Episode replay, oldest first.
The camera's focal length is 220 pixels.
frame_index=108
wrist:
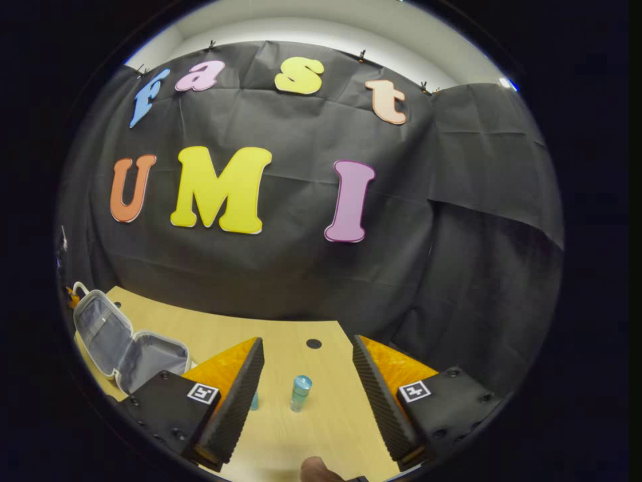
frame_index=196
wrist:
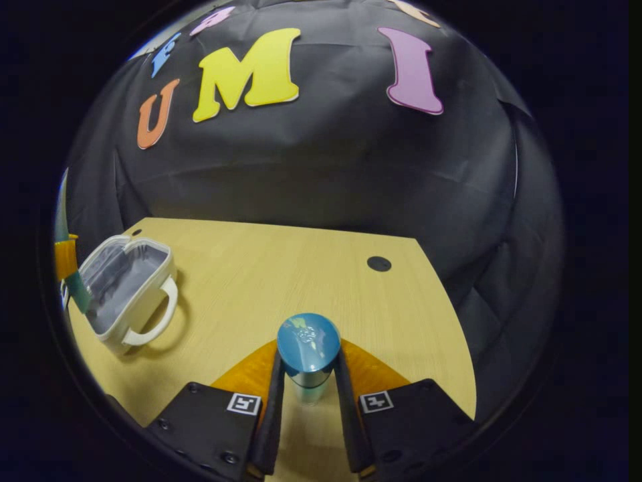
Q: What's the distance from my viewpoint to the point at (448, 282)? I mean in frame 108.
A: The distance between the lens and the point at (448, 282) is 0.832 m.
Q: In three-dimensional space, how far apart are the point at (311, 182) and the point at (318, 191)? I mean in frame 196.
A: The point at (318, 191) lies at a distance from the point at (311, 182) of about 0.036 m.
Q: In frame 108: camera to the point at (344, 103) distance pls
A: From the lens, the point at (344, 103) is about 0.715 m away.
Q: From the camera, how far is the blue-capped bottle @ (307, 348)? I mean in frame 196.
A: The distance between the lens and the blue-capped bottle @ (307, 348) is 0.100 m.
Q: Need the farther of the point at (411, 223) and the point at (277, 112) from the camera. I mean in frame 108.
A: From the camera's viewpoint, the farther of the point at (411, 223) and the point at (277, 112) is the point at (411, 223).
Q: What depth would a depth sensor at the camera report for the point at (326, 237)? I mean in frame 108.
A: The depth at the point at (326, 237) is 0.781 m.
